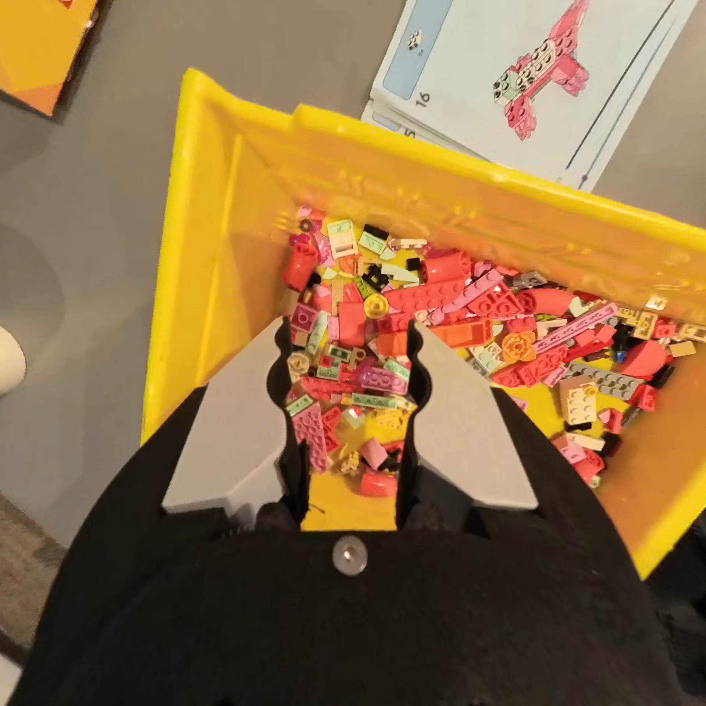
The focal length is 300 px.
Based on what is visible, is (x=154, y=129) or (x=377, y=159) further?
(x=154, y=129)

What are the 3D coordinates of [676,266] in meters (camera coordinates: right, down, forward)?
(0.116, -0.031, 0.106)

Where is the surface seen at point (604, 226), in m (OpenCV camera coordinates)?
(0.079, -0.040, 0.093)

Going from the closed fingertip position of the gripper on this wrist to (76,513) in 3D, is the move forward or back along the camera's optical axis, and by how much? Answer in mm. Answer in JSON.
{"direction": "forward", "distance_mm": 123}

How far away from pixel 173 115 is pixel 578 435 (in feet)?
1.100

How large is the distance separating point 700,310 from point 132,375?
35.5cm

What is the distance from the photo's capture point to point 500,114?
0.166 m

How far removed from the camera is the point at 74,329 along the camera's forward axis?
22.2 cm

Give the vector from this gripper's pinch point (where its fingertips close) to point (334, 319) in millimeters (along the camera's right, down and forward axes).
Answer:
(-13, -7, 45)

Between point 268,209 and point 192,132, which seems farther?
point 268,209

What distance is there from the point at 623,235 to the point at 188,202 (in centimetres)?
14.2

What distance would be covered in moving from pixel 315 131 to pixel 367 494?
0.712 feet

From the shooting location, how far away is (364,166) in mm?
104

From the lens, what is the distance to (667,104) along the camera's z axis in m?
0.160

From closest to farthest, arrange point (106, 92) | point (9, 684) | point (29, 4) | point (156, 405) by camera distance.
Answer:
point (156, 405) → point (29, 4) → point (106, 92) → point (9, 684)

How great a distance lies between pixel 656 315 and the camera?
6.97 inches

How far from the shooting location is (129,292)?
21.1 cm

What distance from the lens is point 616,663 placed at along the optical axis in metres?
0.040

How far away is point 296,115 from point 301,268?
0.098 meters

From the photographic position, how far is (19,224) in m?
0.203

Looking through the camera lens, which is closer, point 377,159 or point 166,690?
point 166,690

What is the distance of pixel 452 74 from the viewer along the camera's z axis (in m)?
0.162

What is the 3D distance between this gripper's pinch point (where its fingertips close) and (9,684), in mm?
2710

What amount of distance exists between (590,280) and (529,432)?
0.123 m

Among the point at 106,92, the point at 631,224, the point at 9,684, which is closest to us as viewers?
the point at 631,224

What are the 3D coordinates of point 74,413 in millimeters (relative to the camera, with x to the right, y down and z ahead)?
(-229, 50, 243)

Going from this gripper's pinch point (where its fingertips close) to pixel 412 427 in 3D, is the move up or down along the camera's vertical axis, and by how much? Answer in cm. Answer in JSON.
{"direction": "down", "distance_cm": 3.5}
